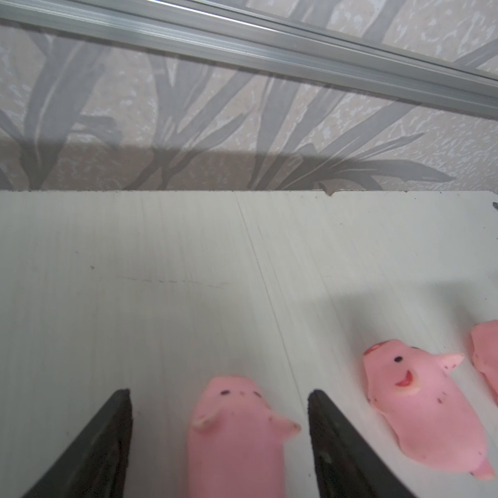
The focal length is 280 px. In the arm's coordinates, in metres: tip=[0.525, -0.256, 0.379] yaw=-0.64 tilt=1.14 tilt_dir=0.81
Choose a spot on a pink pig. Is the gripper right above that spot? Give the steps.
Pink pig: pixel (232, 435)
Going straight down, the gripper lands at: (223, 405)
Error right in the picture ≈ 0.000 m
Error up in the picture ≈ -0.009 m
Picture right, in the arm's axes = (cos(yaw), sin(yaw)) = (cos(-0.64), sin(-0.64)) = (0.802, -0.597)
Picture up, in the arm's axes = (-sin(yaw), cos(yaw)) = (0.597, 0.802)
Move = error right * picture right + error up * picture up = 0.000 * (0.802, -0.597) + (-0.009) * (0.597, 0.802) = (-0.005, -0.007) m
New position = tip + move = (0.525, -0.256) + (-0.005, -0.007) = (0.520, -0.263) m
Distance to move = sqrt((-0.005)^2 + (-0.007)^2) = 0.009 m
Lined up (within 0.02 m)? 0.009 < 0.02, so yes
